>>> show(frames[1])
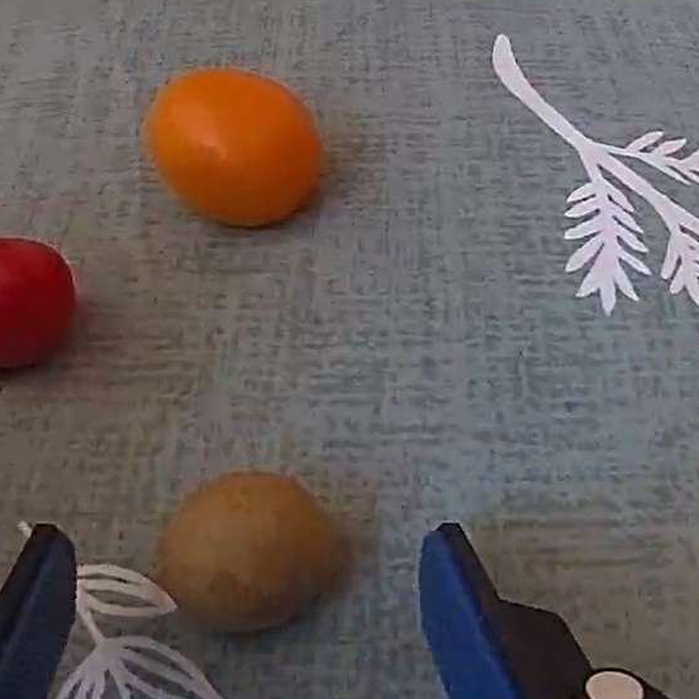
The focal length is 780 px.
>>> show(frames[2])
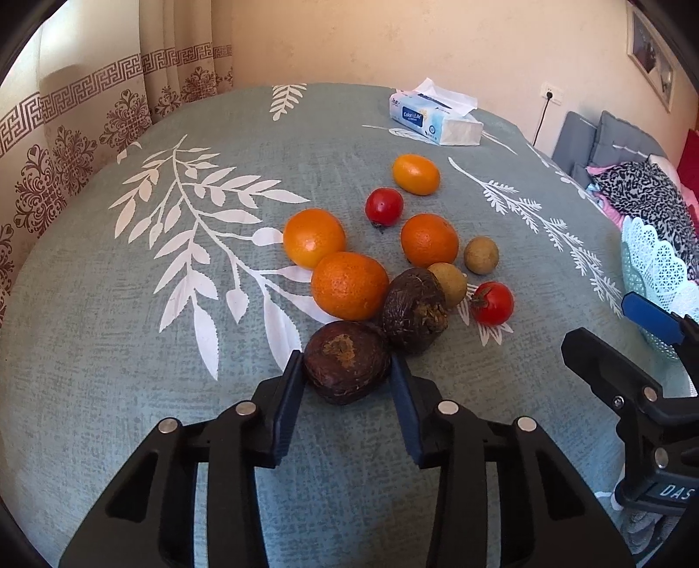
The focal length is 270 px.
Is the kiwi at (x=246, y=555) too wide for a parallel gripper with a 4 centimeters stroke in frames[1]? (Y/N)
N
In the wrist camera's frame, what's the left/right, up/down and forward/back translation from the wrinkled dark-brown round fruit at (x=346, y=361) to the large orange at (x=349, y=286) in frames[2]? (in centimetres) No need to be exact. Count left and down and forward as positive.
(0, -3, 1)
